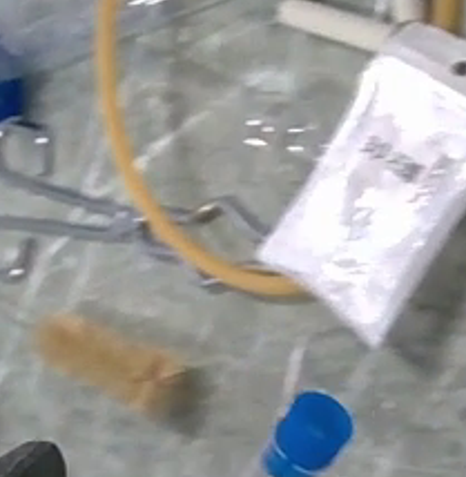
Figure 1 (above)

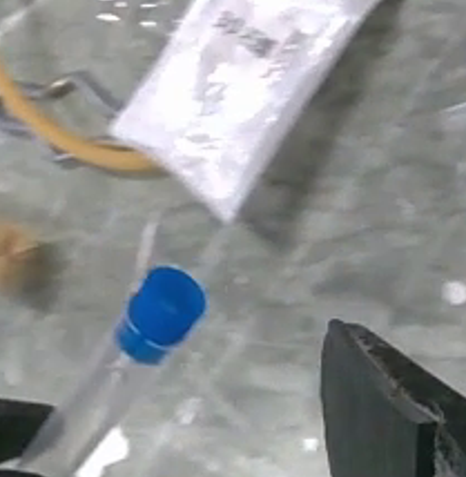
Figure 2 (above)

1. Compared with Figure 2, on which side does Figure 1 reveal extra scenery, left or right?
Left.
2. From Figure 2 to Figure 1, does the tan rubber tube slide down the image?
Yes.
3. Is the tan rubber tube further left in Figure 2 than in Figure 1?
Yes.
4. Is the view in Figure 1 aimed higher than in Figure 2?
Yes.
